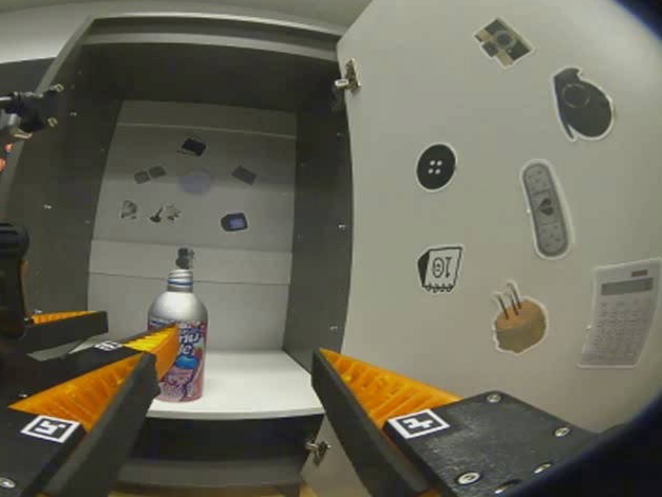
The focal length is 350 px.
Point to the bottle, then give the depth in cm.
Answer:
(189, 343), 34.8 cm

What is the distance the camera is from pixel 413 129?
28.2 cm

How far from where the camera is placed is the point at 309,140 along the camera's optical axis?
1.952 ft

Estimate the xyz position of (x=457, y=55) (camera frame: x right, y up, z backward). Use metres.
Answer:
(0.115, 0.163, -0.214)

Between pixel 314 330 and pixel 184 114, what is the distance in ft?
1.78

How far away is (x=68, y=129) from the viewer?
1.039ft

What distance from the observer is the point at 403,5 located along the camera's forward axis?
0.26 m

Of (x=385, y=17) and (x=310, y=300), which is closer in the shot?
(x=385, y=17)

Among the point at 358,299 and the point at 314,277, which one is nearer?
the point at 358,299

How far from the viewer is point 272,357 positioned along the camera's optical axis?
1.971 ft

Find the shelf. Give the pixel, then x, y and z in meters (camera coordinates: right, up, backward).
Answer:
(254, 386), at (-0.097, -0.229, -0.445)

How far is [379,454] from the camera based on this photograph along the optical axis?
7.7 centimetres

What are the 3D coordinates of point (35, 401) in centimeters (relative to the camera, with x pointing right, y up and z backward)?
(-8.3, -5.8, -6.3)

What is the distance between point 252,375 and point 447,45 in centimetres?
53.8

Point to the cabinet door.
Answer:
(532, 187)

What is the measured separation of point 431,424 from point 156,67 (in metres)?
0.59

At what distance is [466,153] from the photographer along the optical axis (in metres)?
0.22

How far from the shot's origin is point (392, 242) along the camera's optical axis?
31.1 centimetres

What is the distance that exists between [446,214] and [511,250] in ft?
0.23
